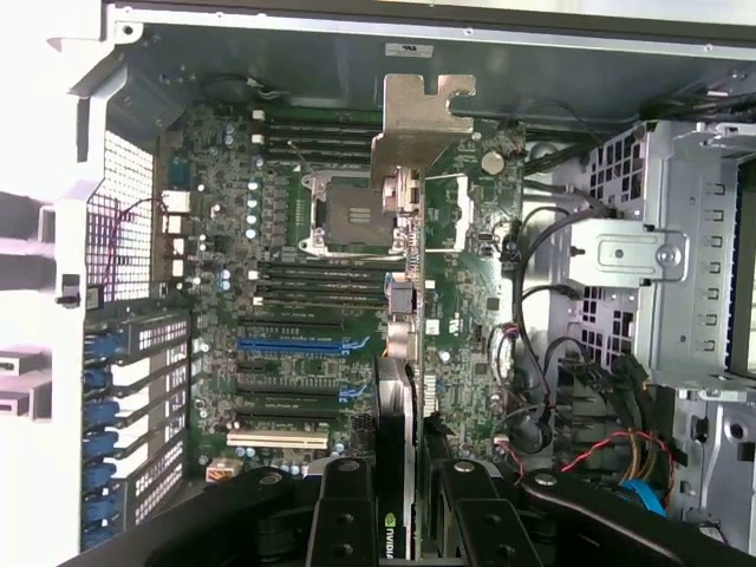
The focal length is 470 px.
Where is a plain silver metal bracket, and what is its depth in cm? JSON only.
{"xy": [616, 253], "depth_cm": 33.2}
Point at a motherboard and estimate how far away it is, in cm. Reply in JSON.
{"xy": [295, 254], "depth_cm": 40.5}
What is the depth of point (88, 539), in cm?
28.2
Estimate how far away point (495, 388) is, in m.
0.415
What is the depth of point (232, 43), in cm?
27.8
